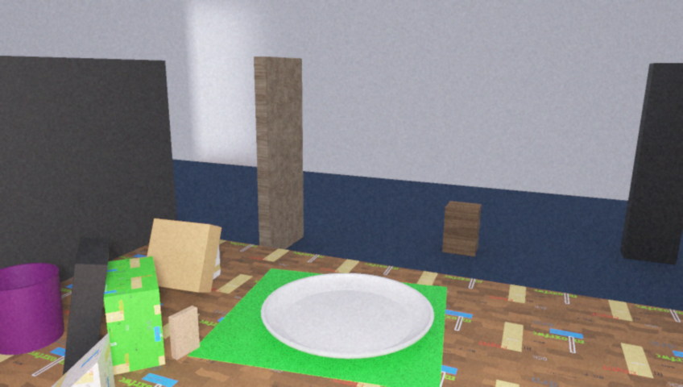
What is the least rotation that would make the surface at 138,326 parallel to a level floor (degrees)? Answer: About 90°.
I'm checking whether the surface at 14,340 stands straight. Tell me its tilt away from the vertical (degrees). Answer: About 2°.
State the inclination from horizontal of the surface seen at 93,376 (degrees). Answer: About 90°.
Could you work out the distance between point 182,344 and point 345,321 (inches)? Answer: About 9.7 inches.
